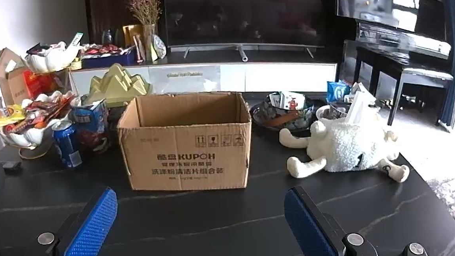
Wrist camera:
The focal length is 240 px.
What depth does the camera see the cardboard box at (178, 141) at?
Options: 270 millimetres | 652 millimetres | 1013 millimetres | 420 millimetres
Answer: 420 millimetres
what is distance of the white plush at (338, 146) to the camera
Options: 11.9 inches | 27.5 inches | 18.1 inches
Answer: 18.1 inches
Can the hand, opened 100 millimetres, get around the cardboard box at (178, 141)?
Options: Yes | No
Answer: No
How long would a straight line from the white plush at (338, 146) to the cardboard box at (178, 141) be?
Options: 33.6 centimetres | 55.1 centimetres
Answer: 33.6 centimetres
